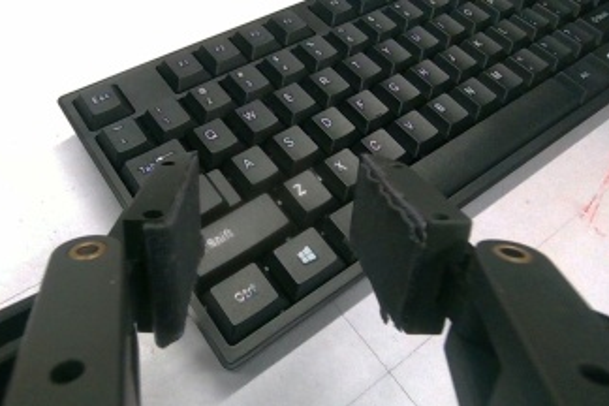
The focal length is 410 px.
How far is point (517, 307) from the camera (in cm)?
6.2
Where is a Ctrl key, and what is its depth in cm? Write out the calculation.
Location: (243, 301)
Opposite edges: (214, 321), (269, 285)
Size in pixels = √((269 − 214)² + (321 − 285)²) = 66 px
Physical size ≈ 2.0 cm
Depth = focal length × physical size / size in pixels = 410 × 2.0 / 66 = 12.4 cm
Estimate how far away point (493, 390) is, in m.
0.067
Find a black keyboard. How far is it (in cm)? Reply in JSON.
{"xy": [444, 85], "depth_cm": 17.7}
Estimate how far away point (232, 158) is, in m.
0.148
